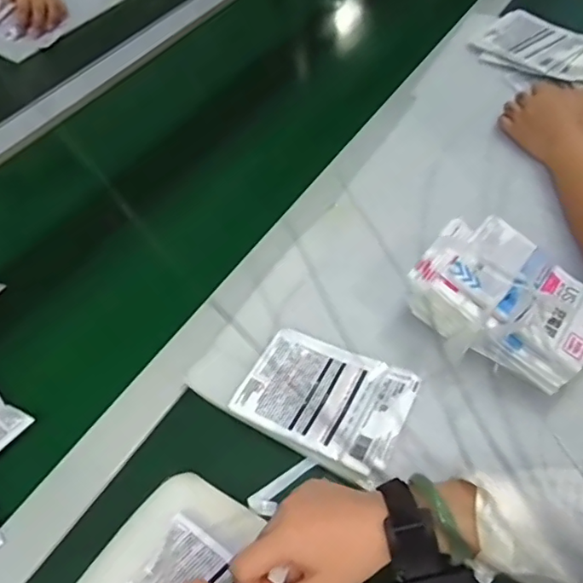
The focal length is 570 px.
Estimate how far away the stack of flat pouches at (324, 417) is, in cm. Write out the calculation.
Edge pixels: (245, 376), (397, 438)
True size ≈ 15.3 cm
Size in the image = √((397 - 245)² + (438 - 376)²) = 164 px
Depth = focal length × true size / size in the image = 570 × 15.3 / 164 = 53.2 cm
